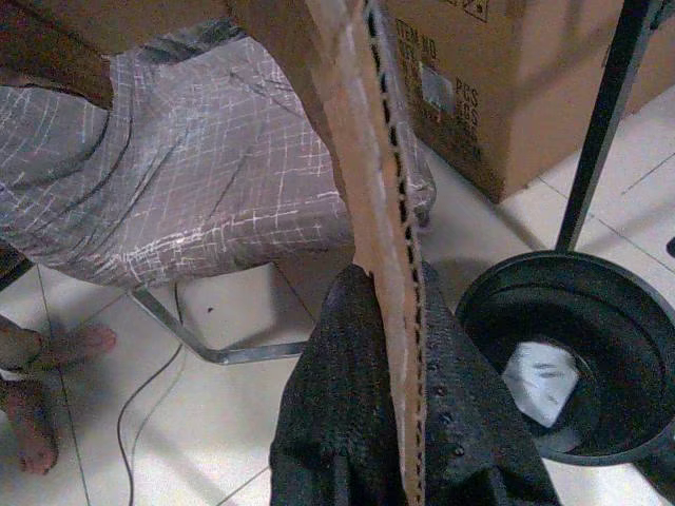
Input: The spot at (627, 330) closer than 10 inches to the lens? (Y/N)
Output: N
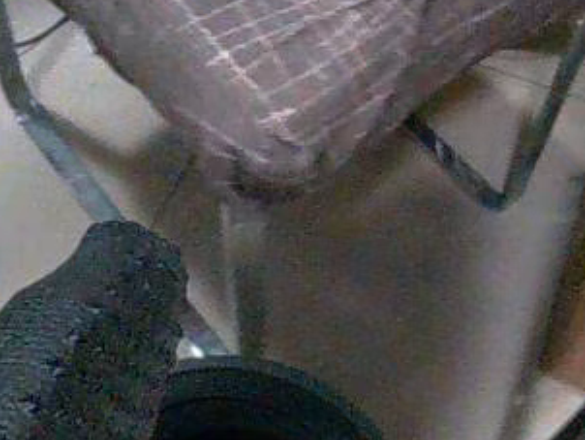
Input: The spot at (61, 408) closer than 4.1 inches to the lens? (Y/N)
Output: Y
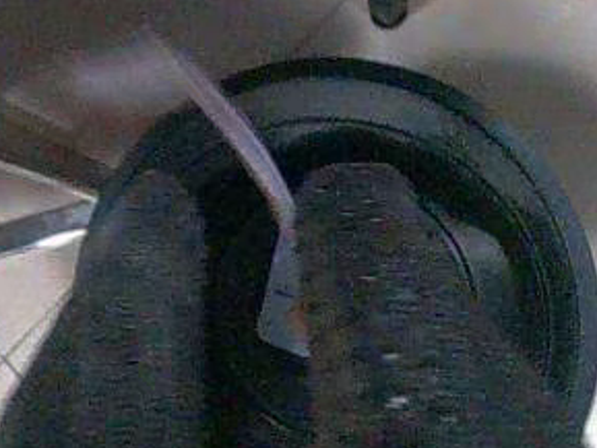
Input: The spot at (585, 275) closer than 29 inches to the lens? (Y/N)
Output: Y
